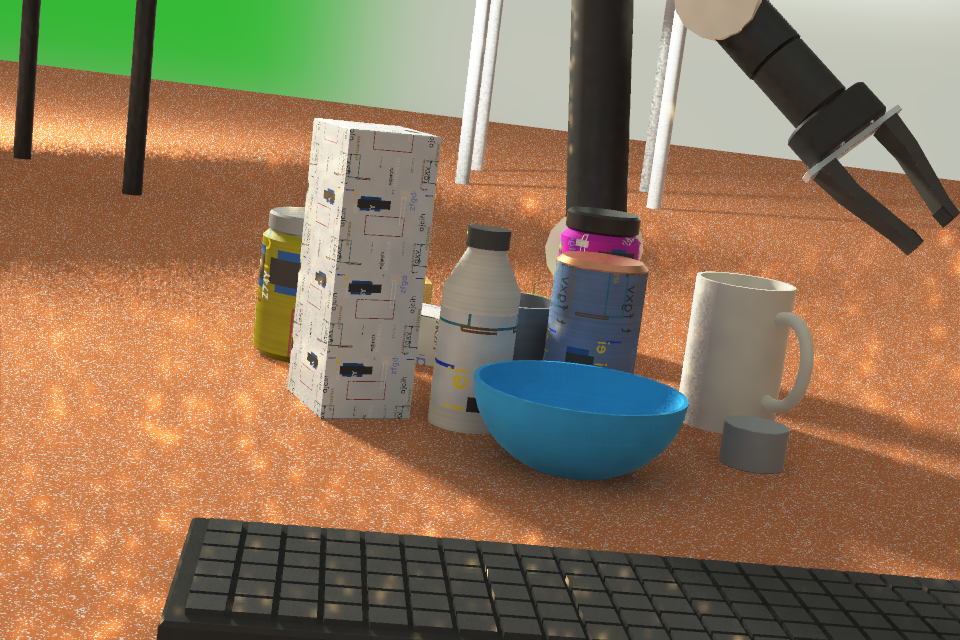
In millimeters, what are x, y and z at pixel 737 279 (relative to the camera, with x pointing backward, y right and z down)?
(-1098, 200, -32)

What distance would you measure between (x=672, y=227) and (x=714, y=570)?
1790 millimetres

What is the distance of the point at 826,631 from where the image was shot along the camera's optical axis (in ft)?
2.105

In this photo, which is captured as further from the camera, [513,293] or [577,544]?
[513,293]

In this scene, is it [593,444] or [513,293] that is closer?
[593,444]

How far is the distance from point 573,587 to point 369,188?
366mm

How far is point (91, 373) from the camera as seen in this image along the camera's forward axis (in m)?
0.998

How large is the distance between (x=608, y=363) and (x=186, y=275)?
0.587 metres

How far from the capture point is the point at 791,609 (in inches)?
26.05

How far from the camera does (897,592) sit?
705 millimetres

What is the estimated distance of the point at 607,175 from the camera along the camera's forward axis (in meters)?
1.238

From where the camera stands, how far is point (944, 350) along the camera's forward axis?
1536 millimetres

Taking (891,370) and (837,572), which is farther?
(891,370)

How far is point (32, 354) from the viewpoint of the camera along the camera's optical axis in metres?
1.031

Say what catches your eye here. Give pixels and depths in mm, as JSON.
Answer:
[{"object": "bowl", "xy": [574, 431], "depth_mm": 842}, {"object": "mug", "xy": [741, 349], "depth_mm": 1036}]

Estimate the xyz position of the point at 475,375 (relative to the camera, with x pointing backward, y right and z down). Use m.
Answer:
(-0.899, -0.003, 0.035)

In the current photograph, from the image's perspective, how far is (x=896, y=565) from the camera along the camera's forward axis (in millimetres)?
797

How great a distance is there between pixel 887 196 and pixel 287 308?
3209 mm
